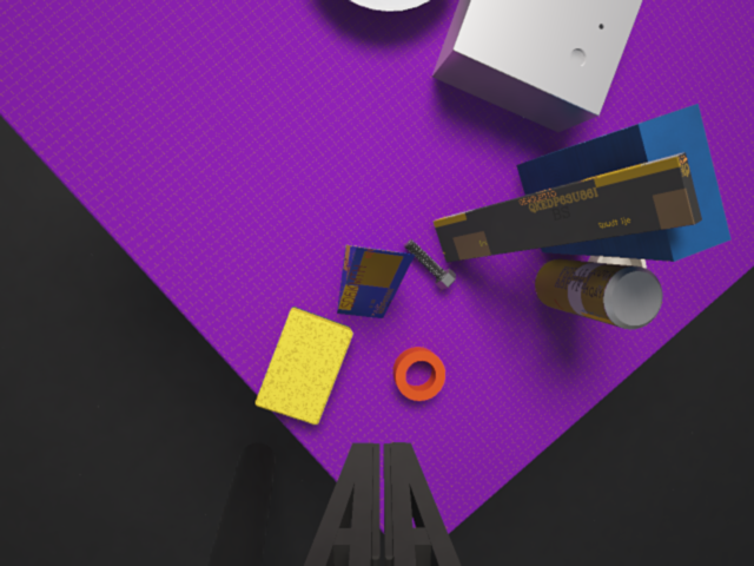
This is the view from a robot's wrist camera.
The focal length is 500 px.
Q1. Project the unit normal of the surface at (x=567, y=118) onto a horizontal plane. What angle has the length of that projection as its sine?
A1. 90 degrees

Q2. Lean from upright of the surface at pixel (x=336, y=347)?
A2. 90 degrees

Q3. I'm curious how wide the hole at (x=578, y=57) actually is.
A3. 1.6 centimeters

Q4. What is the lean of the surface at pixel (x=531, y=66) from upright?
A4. 90 degrees

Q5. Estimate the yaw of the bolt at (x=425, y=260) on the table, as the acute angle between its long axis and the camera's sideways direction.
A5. 43 degrees

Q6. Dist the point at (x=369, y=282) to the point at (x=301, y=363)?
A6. 10.8 centimeters

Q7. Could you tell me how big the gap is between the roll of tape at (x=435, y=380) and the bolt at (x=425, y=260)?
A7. 6.4 centimeters

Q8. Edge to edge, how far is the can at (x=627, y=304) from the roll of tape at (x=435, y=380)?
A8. 12.6 centimeters

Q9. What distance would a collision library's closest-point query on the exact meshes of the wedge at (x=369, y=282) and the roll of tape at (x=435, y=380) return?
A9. 4.1 centimeters

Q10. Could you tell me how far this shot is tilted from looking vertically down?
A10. 10 degrees

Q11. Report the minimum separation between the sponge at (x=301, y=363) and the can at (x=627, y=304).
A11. 20.1 centimeters

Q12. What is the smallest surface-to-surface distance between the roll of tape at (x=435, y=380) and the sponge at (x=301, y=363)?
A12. 5.6 centimeters

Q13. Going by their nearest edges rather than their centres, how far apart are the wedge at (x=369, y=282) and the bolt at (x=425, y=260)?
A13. 1.1 centimeters

